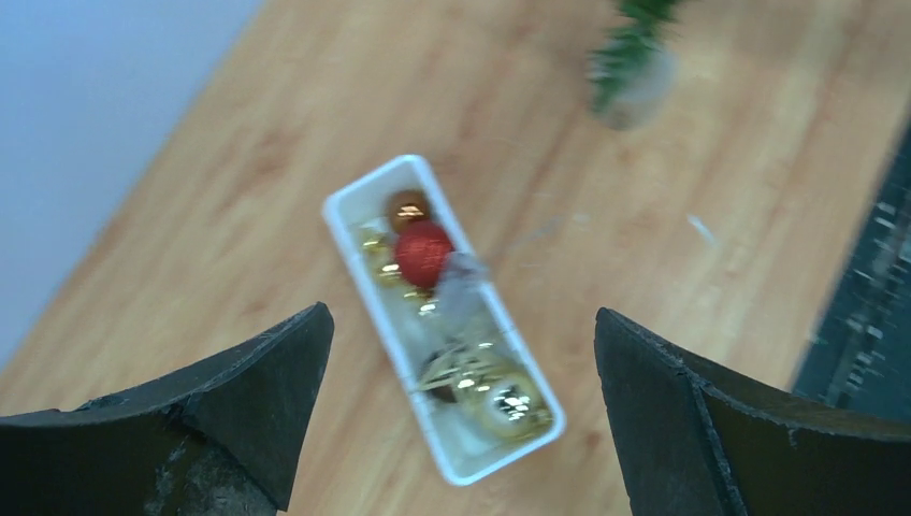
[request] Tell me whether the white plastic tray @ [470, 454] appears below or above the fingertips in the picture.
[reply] below
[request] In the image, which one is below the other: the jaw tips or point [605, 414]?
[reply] point [605, 414]
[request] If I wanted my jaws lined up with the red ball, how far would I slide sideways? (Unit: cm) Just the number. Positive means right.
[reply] -3.1
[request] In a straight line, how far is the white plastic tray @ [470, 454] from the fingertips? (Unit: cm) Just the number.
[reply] 25.8
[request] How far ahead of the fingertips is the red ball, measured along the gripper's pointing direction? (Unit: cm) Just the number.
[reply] 17.1
